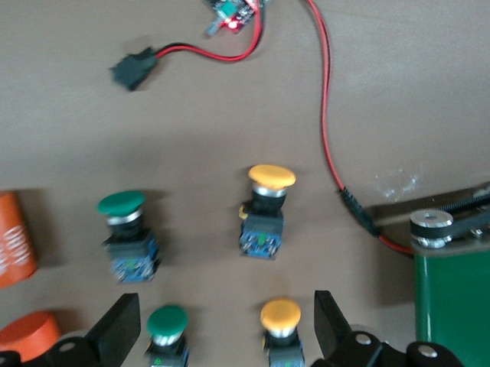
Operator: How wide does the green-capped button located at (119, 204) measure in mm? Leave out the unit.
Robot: 36
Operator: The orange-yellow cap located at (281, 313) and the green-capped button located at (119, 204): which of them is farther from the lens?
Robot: orange-yellow cap
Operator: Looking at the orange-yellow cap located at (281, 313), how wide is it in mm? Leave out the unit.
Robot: 39
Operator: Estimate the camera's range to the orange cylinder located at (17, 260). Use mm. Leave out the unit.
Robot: 258
